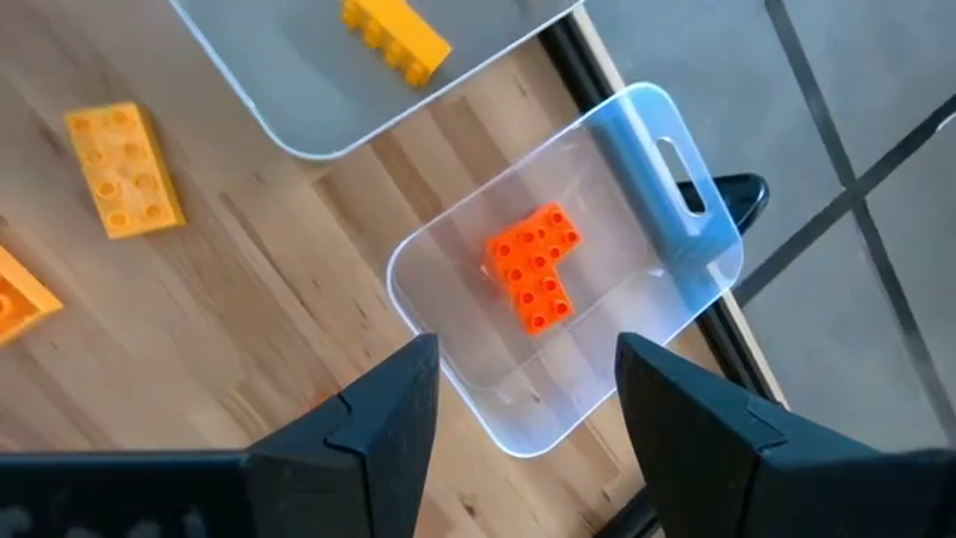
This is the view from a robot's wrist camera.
what depth is the small orange block at (532, 245) at
a. 20.0 centimeters
b. 42.3 centimeters
c. 61.5 centimeters
d. 29.1 centimeters
=> d
What is the fingertip distance to the small orange plastic brick at (111, 132)?
a. 59.3 centimeters
b. 38.7 centimeters
c. 25.3 centimeters
=> c
If the jaws kept going straight ahead, would they pass within 2 centimeters of the small orange block at (532, 245)?
a. Yes
b. No
=> b
